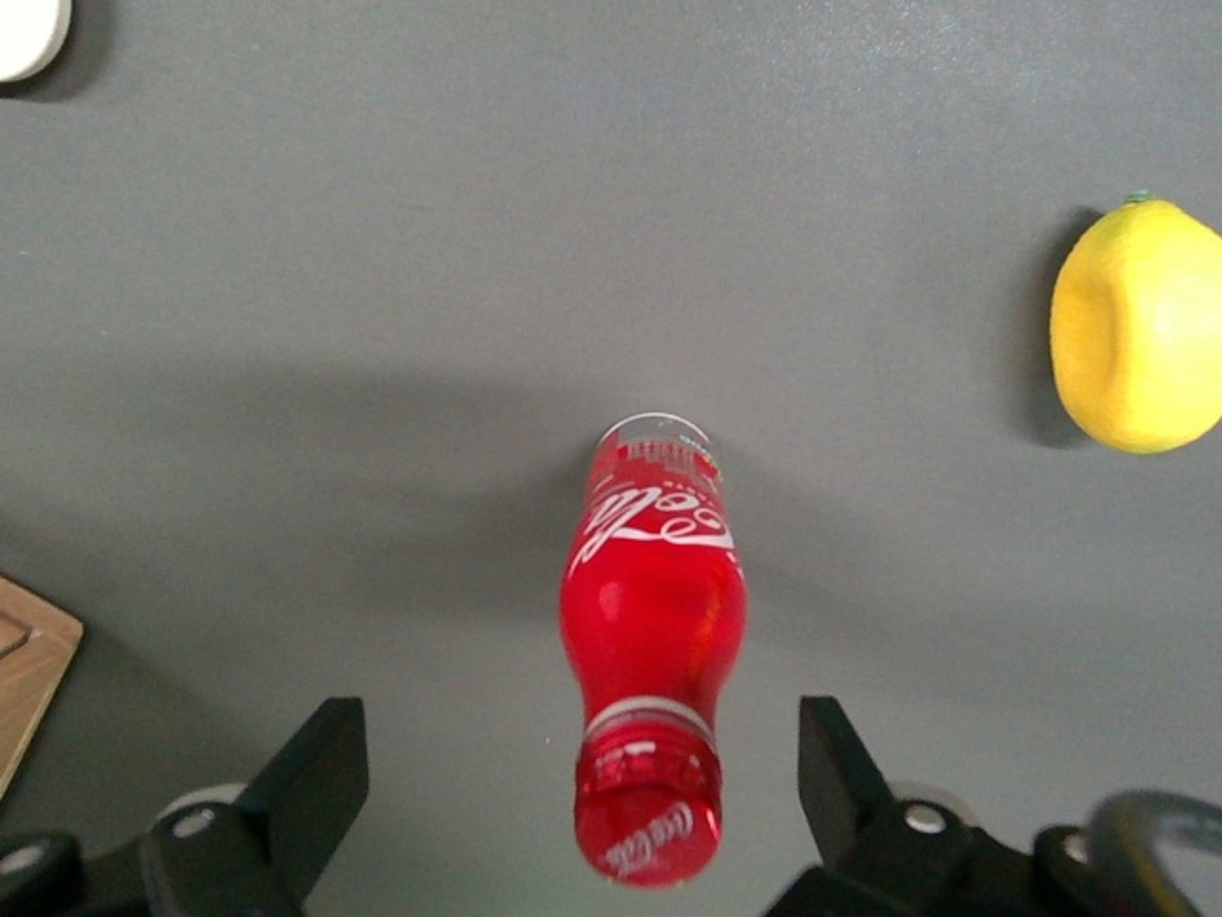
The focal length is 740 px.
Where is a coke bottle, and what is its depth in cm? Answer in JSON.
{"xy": [650, 719], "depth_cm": 14.0}
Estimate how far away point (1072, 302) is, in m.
0.257
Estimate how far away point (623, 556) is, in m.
0.186
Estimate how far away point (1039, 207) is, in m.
0.264
